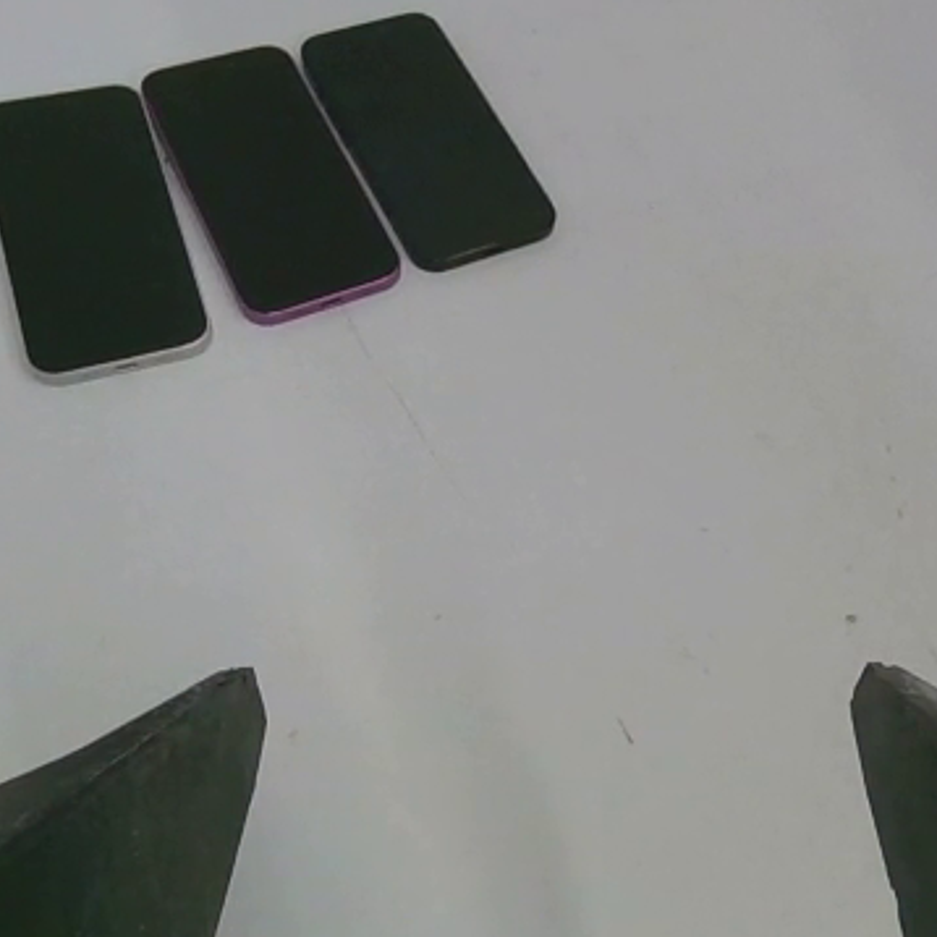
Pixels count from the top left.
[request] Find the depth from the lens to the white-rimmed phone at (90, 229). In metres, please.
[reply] 0.420 metres
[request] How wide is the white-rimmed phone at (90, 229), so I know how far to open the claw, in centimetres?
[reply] 6.8 centimetres
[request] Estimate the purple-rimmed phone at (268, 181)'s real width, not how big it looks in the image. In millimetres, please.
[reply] 71 millimetres
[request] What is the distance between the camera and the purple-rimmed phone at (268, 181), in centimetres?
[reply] 44.6 centimetres
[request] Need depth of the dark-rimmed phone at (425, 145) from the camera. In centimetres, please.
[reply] 47.3 centimetres
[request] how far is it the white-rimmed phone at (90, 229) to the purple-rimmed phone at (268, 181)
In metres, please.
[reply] 0.077 metres
